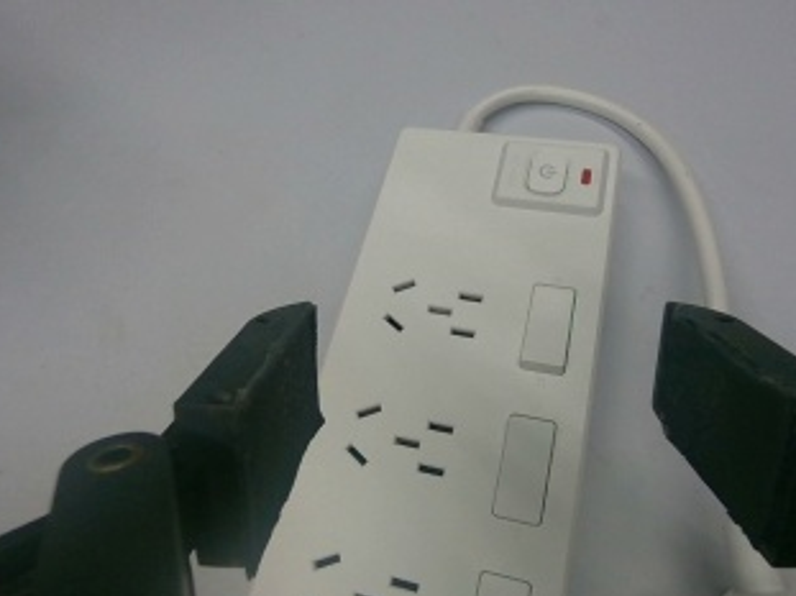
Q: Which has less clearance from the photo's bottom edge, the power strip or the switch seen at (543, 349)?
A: The power strip
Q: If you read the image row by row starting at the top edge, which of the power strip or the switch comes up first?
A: The switch
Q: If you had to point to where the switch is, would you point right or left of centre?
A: Right
